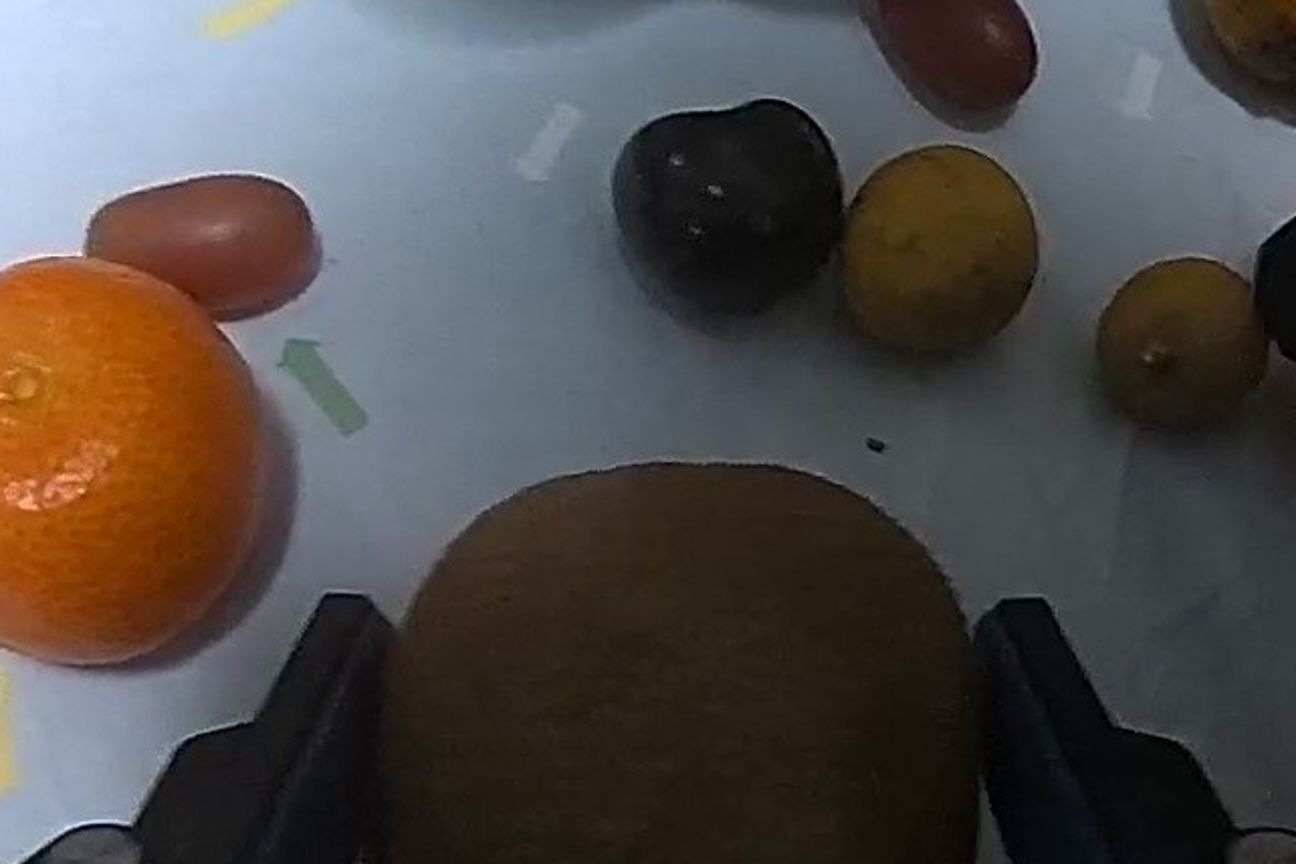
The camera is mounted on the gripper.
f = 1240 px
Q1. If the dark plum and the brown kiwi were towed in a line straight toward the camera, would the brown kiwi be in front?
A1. yes

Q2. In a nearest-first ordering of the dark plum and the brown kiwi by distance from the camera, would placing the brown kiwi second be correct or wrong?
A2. wrong

